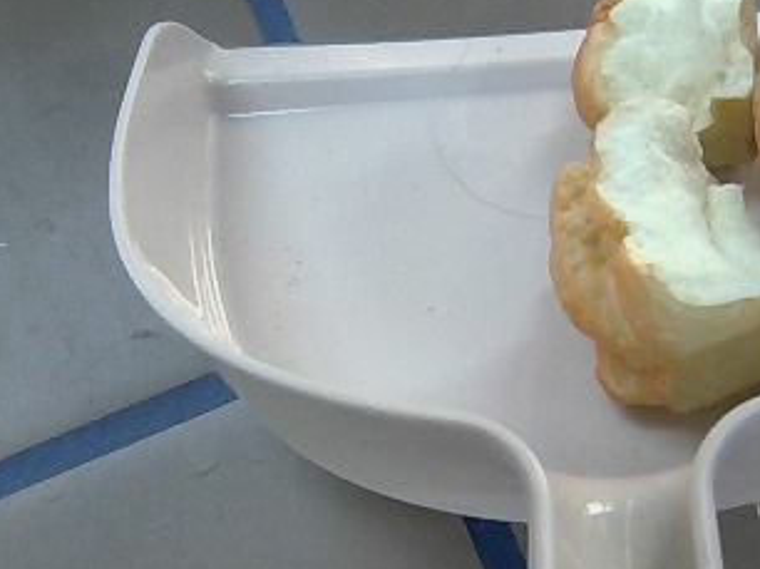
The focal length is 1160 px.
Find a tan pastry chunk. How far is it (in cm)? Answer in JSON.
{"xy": [671, 279], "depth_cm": 22.1}
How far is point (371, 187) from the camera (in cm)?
27.6
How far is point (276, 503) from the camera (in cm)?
29.8
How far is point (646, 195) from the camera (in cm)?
23.1
